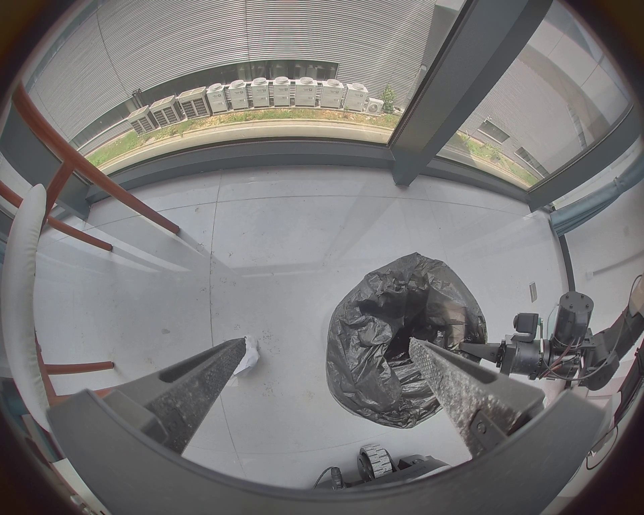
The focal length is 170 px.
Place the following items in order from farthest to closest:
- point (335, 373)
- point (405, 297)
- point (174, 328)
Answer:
point (174, 328) > point (405, 297) > point (335, 373)

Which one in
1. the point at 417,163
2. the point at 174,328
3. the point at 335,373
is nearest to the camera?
the point at 335,373

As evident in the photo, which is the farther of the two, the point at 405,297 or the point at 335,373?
the point at 405,297

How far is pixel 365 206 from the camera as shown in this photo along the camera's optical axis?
0.56 metres

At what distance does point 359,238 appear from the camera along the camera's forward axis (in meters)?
0.53

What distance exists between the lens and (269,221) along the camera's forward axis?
0.51 meters

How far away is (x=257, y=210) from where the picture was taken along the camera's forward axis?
50.8cm

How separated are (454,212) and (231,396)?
1.04 m

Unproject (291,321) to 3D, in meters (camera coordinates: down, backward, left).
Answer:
(0.168, -0.443, 0.078)

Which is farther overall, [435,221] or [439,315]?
[435,221]

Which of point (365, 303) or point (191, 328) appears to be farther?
point (191, 328)

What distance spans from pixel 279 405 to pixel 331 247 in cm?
47.3

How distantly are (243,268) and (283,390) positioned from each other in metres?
0.35

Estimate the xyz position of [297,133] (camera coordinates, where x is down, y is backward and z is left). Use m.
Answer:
(-0.440, -0.531, 0.084)

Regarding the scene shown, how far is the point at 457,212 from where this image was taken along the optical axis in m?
0.63

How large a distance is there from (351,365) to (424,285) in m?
0.17

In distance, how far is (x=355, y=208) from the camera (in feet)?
1.83

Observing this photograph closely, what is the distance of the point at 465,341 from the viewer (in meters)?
0.23

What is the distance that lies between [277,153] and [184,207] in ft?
1.18

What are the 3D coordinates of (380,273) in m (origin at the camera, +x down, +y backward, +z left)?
(0.023, -0.257, -0.090)

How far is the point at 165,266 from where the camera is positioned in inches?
16.62

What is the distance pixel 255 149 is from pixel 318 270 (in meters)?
0.45

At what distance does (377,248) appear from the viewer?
530 mm
